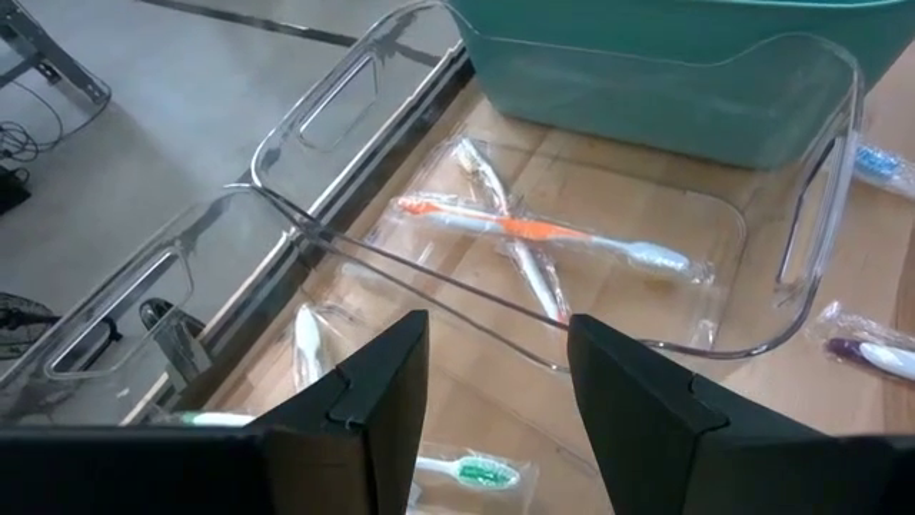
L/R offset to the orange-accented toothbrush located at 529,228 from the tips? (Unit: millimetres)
right: 32

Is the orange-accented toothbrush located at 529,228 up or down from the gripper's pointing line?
down

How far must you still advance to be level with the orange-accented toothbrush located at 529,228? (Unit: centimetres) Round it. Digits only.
18

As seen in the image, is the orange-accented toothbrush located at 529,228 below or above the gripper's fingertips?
above

